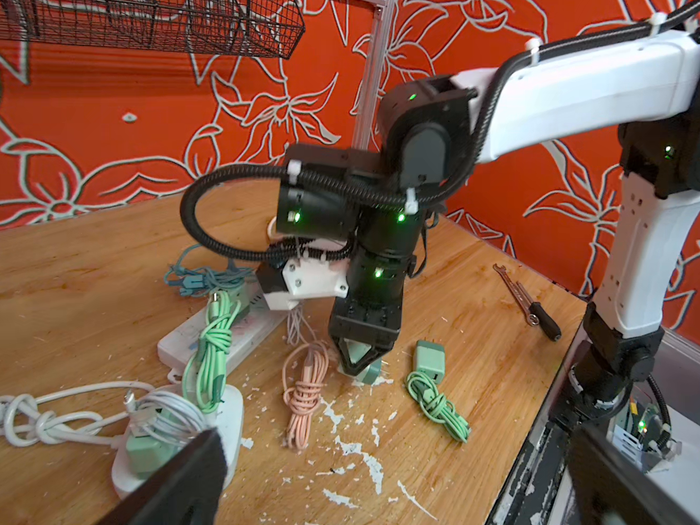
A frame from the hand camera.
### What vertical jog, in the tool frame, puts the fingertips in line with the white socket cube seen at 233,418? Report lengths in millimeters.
223 millimeters down

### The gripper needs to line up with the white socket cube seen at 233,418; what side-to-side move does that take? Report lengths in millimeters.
163 millimeters left

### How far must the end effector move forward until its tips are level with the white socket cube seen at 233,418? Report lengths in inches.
7.5 inches

